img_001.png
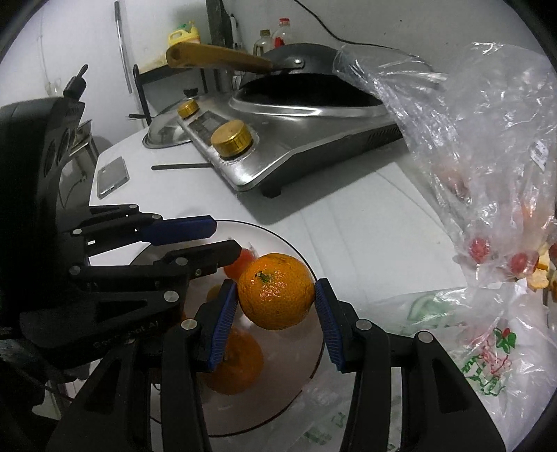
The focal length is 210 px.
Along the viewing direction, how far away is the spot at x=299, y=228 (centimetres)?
22.2
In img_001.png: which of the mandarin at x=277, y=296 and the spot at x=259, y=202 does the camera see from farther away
spot at x=259, y=202
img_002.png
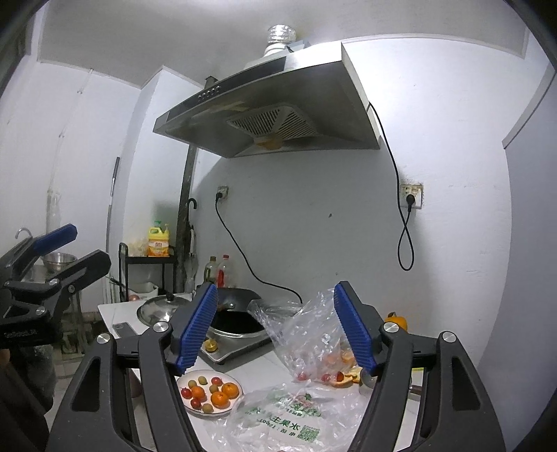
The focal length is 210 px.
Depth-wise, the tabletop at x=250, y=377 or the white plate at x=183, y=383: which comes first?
white plate
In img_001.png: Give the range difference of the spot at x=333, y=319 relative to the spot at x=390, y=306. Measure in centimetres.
-5.3
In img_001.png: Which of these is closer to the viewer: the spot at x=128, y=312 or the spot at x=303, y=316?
spot at x=128, y=312
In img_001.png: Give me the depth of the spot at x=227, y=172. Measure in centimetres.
19.2
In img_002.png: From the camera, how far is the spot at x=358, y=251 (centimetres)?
79.6
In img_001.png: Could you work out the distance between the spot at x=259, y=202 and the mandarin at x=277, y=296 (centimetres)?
16.7
